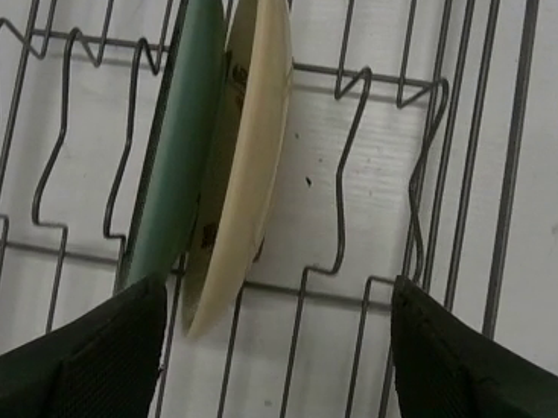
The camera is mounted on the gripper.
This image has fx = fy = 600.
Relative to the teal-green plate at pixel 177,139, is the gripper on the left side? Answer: no
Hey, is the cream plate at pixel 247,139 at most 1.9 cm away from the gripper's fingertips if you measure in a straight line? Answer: no
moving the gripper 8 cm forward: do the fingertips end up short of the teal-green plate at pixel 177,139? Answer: no
